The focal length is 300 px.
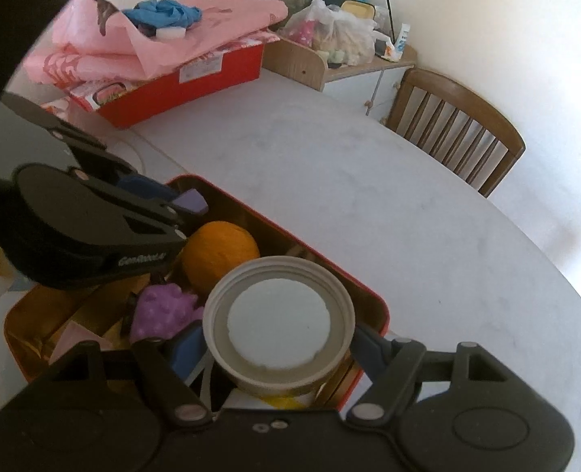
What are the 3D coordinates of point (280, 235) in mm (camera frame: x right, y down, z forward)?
(-6, 0, 199)

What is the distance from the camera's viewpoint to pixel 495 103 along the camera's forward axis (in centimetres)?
74.6

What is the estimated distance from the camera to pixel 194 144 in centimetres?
34.2

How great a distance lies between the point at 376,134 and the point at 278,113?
15.3cm

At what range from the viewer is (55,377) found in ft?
0.182

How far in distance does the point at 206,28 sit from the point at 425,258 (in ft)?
1.236

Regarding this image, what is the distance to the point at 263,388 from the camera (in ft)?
0.355

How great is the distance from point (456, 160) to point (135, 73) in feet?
3.234

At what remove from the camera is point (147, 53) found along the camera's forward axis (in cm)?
21.4

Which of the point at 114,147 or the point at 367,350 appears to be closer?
the point at 367,350

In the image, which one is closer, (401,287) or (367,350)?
(367,350)

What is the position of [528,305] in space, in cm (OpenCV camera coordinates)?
(29.9, 8.0, 28.2)

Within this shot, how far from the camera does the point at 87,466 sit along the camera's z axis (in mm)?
31

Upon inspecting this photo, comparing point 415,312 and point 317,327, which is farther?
point 415,312

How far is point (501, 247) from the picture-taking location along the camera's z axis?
1.095 feet

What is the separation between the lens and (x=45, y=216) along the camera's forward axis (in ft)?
0.198

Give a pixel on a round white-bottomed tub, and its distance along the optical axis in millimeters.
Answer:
[278,327], 124 millimeters

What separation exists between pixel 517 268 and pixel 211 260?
378mm
